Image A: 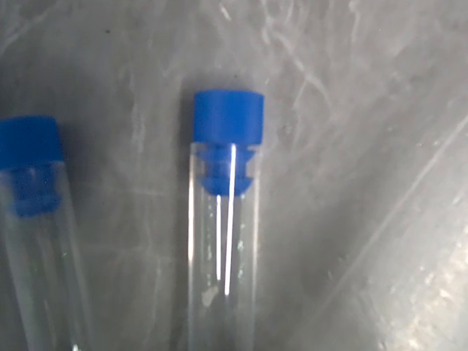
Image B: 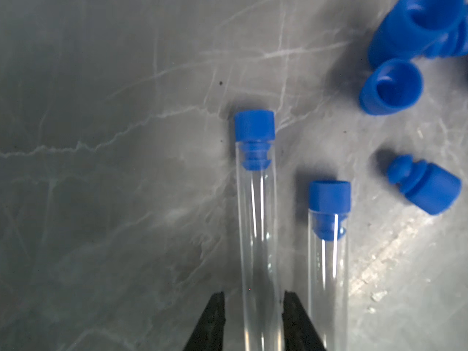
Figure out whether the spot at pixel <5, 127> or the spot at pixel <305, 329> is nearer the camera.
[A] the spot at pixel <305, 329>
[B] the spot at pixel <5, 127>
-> A
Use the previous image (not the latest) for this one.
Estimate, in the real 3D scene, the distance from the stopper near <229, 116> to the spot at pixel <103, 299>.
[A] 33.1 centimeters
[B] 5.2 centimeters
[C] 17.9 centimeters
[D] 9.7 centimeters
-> B
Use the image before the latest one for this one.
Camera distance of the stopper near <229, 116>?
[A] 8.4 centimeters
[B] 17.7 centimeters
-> A
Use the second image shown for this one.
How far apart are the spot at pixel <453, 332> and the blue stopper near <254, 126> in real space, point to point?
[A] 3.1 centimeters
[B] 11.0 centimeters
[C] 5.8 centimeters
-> B
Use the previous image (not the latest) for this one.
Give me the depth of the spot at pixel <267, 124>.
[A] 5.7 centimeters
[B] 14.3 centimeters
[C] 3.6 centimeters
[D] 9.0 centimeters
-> D
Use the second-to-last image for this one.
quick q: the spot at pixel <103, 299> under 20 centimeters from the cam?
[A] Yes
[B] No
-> A
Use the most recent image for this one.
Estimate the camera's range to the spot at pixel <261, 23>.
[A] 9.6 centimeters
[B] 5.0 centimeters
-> A
